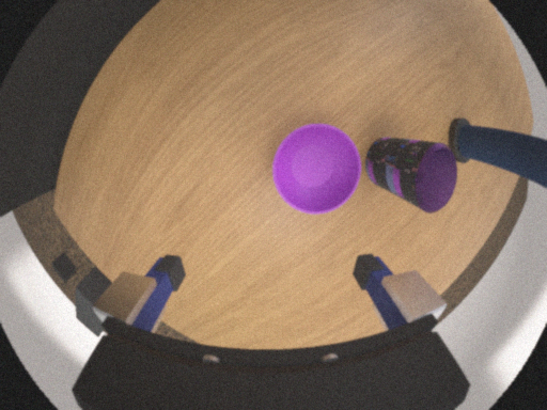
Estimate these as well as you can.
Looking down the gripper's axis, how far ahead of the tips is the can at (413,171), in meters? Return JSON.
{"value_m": 0.053}
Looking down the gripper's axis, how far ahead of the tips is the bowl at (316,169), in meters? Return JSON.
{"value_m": 0.149}
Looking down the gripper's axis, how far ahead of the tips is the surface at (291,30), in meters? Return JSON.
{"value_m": 0.146}
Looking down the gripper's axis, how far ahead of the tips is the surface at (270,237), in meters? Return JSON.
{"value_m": 0.156}
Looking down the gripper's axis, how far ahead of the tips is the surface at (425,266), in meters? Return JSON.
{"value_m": 0.165}
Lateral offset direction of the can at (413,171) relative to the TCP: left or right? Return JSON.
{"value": "right"}
